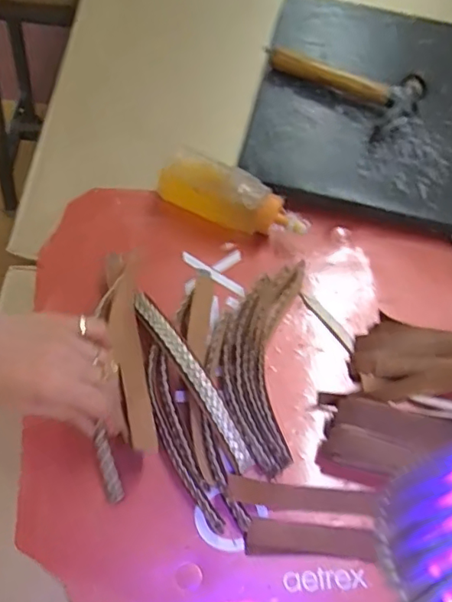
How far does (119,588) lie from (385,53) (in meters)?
0.634

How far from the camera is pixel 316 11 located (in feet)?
2.315

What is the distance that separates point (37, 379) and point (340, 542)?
0.251 m

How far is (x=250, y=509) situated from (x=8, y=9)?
1023 millimetres

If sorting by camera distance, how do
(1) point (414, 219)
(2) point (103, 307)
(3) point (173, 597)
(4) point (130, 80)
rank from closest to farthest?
(3) point (173, 597) < (2) point (103, 307) < (1) point (414, 219) < (4) point (130, 80)

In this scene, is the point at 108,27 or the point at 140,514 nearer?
the point at 140,514

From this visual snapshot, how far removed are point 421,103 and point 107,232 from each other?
36.5cm

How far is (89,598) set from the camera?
343mm

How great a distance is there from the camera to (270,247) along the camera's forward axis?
536 mm

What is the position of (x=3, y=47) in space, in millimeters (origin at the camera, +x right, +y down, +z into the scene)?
(-540, -592, 1389)

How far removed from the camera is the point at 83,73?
0.609 metres

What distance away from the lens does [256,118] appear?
59.0 centimetres

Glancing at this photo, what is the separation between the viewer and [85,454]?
1.290 ft

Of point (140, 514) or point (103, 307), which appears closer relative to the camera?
point (140, 514)

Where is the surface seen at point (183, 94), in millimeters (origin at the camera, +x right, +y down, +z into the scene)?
(-49, -216, 629)

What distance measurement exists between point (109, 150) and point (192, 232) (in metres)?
0.134

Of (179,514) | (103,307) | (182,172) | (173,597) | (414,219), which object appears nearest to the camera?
(173,597)

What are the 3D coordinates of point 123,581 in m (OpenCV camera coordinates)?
(-0.073, 0.201, 0.351)

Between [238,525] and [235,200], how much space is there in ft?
0.931

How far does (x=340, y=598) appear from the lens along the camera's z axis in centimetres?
36.1

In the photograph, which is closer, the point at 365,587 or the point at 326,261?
the point at 365,587

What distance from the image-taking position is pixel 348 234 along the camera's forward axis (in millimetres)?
549

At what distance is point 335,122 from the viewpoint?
1.974 feet
